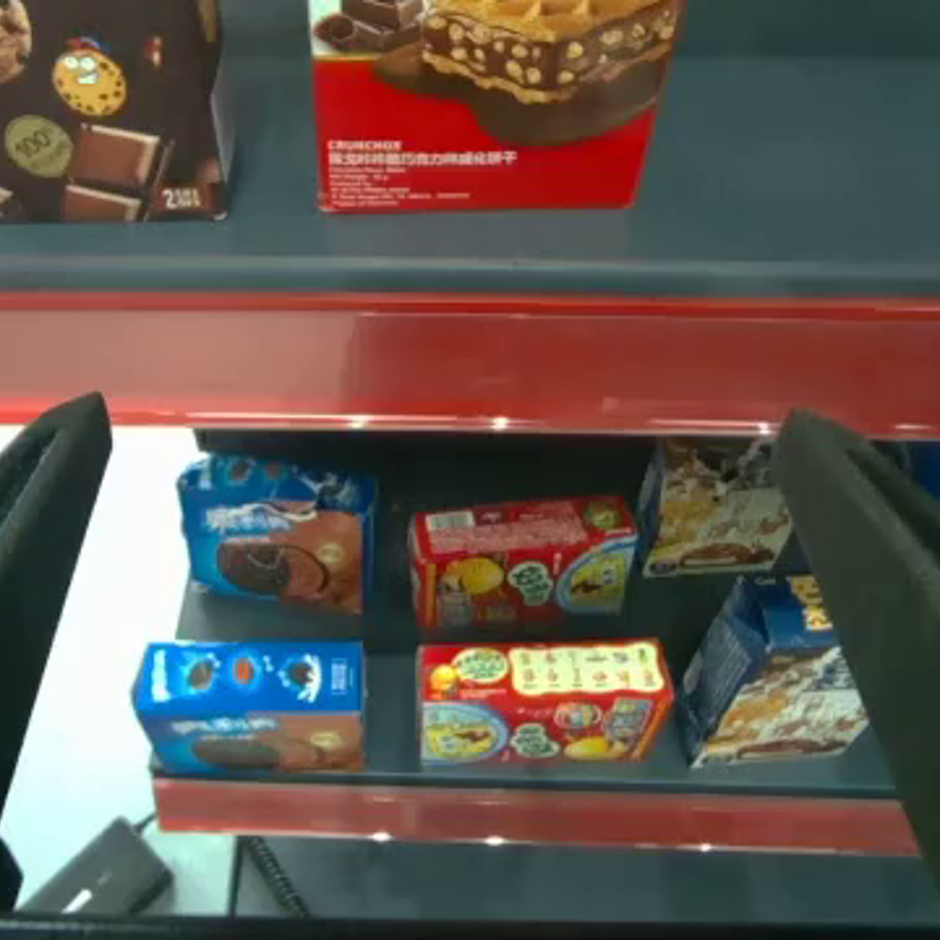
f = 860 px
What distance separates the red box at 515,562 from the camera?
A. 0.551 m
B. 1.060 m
A
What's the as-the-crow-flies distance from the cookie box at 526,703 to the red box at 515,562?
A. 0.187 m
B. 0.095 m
B
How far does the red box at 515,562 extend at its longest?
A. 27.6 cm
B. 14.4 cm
B
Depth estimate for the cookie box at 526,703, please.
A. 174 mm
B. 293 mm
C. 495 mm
C
